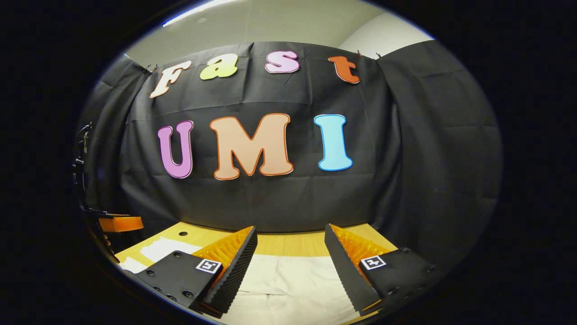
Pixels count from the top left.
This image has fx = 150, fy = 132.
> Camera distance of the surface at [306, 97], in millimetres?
Somewhere near 615 mm.
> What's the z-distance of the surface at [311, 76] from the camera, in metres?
It's roughly 0.614 m from the lens.
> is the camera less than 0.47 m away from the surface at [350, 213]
No.
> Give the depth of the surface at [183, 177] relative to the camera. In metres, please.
Close to 0.566 m.
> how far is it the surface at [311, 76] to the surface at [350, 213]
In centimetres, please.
That's roughly 81.3 cm.
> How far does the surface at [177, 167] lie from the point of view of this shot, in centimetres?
Approximately 55.3 cm.
